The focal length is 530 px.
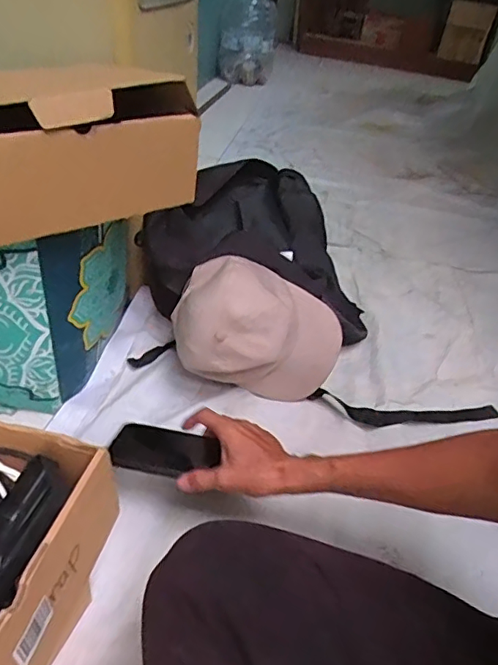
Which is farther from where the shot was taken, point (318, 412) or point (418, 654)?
point (318, 412)

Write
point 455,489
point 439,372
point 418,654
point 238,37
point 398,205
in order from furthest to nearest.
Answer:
1. point 238,37
2. point 398,205
3. point 439,372
4. point 455,489
5. point 418,654

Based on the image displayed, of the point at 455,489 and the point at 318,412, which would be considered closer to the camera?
the point at 455,489

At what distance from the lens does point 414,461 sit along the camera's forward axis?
492 mm

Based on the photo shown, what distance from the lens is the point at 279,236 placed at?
86.1 centimetres

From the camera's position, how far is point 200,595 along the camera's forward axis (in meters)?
0.360

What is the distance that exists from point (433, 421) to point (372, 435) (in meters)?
0.112

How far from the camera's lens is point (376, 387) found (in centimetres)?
84.0

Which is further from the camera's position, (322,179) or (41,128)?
(322,179)

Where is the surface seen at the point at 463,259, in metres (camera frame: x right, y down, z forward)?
(0.507, -0.171, 1.242)

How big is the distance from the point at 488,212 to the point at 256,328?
1.091m

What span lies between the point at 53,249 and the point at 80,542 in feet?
1.084

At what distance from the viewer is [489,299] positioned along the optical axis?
1102 mm

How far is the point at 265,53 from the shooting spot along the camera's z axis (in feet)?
7.354

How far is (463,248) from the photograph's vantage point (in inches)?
50.66

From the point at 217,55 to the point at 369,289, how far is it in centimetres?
165.4

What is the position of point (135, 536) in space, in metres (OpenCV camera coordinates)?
(-0.129, 0.230, 0.600)

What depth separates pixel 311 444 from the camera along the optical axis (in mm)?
755

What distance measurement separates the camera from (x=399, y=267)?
117.7 centimetres

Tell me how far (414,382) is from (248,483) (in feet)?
1.400

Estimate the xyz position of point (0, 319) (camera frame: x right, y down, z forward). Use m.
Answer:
(-0.295, -0.016, 0.630)

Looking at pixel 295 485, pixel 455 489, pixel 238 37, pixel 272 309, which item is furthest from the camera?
pixel 238 37

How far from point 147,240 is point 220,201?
0.140 m
